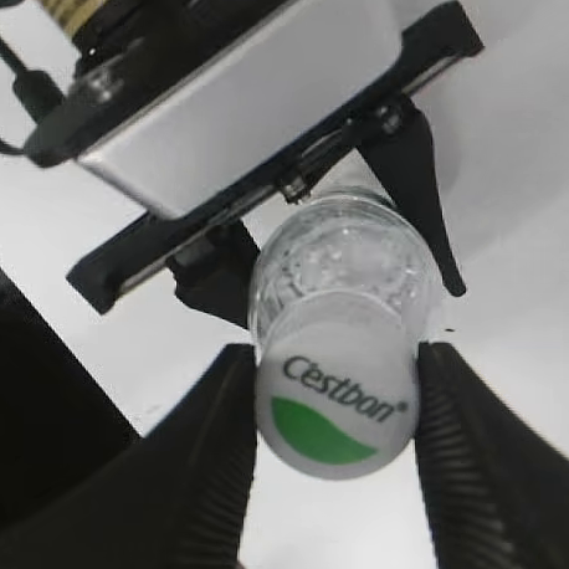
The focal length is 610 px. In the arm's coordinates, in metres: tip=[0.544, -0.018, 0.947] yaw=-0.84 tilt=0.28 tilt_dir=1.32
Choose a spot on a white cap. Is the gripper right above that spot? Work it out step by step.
White cap: at (338, 403)
Where the gripper would land: (338, 389)
Offset right in the image ≈ 0.002 m
Offset up in the image ≈ 0.002 m
Image right, in the arm's axes = (cos(yaw), sin(yaw)) = (cos(-0.84), sin(-0.84)) = (0.667, -0.745)
Image up, in the arm's axes = (-sin(yaw), cos(yaw)) = (0.745, 0.667)
Move = offset right × image right + offset up × image up = 0.002 × (0.667, -0.745) + 0.002 × (0.745, 0.667) = (0.003, 0.000) m
New position = tip + move = (0.544, -0.018) + (0.003, 0.000) = (0.547, -0.018) m
Distance to move = √(0.003² + 0.000²) = 0.003 m
Lined up (within 0.02 m)? 0.003 < 0.02, so yes
